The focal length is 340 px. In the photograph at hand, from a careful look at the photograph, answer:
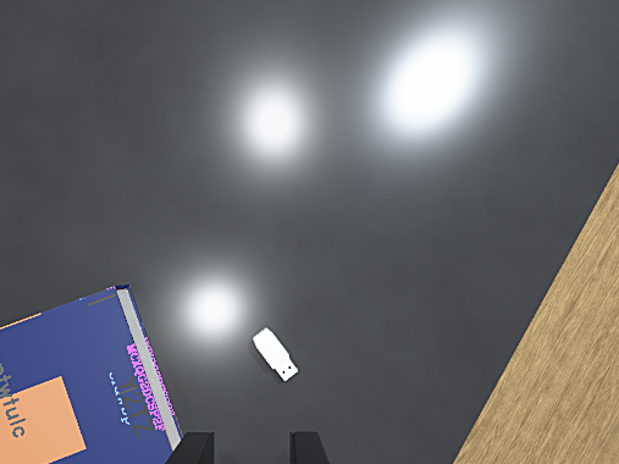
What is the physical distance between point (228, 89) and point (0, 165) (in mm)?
177

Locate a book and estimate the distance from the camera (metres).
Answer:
(26, 425), 0.193 metres

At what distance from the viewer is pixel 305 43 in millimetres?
271

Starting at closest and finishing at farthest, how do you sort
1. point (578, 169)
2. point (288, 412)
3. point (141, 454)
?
point (141, 454) → point (288, 412) → point (578, 169)

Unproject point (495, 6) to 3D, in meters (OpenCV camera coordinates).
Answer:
(0.142, -0.174, 0.292)

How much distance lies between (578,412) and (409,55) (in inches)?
53.33

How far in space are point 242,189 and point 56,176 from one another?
0.448ft

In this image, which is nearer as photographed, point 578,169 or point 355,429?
point 355,429

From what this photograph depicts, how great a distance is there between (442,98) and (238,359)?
250 millimetres

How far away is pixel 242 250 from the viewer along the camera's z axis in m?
0.246

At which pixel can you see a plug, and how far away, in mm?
[275, 353], 231 mm

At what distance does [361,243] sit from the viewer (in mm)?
258

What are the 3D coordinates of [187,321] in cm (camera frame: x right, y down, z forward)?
(-9.0, 6.6, 23.5)

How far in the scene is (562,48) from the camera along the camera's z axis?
11.61 inches

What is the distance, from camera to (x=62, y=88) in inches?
9.63

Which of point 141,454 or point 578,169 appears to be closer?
point 141,454

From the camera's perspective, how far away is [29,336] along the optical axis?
7.87 inches

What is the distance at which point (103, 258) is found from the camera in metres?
0.234

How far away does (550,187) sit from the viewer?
280 mm
